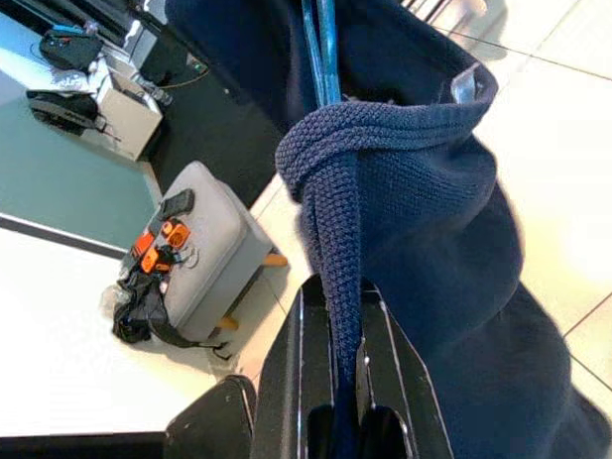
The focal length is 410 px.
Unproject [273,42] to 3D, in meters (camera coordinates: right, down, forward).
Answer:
(-0.012, -0.067, 0.144)

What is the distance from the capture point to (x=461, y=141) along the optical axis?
117mm

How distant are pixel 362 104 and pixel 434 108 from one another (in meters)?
0.025

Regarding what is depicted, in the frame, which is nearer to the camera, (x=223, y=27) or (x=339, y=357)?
(x=339, y=357)

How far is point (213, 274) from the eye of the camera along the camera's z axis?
3.942 ft

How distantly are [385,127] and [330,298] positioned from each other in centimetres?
3.8

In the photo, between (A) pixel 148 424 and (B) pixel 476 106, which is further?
(A) pixel 148 424

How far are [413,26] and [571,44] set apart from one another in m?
1.213

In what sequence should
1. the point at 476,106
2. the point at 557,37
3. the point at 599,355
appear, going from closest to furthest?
the point at 476,106 < the point at 599,355 < the point at 557,37

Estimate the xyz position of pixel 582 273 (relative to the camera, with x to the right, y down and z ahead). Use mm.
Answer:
(609, 96, 879)

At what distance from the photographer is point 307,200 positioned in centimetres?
8.5

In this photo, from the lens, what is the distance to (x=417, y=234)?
0.372 ft

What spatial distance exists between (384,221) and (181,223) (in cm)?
127.2

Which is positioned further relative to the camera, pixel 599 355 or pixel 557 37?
pixel 557 37

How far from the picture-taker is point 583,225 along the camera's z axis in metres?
0.908

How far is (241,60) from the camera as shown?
15.1cm

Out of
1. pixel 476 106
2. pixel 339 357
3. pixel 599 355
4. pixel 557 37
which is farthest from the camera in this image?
pixel 557 37

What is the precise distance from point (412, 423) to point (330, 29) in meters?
0.108

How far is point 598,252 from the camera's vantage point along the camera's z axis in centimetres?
87.3

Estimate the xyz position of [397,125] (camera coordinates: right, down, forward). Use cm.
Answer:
(2.0, -2.3, 8.9)

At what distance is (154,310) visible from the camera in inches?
48.00

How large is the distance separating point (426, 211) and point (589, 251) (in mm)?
980

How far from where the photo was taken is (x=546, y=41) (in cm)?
111.8
